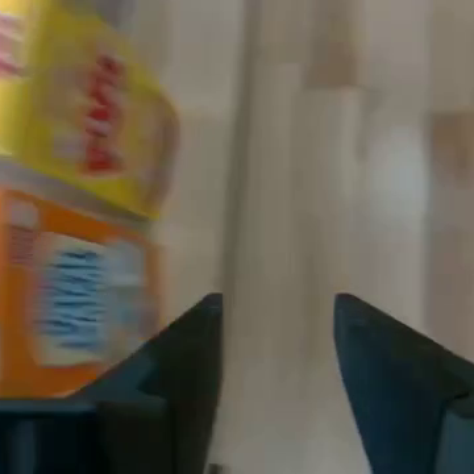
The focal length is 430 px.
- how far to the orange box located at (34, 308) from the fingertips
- 9 cm
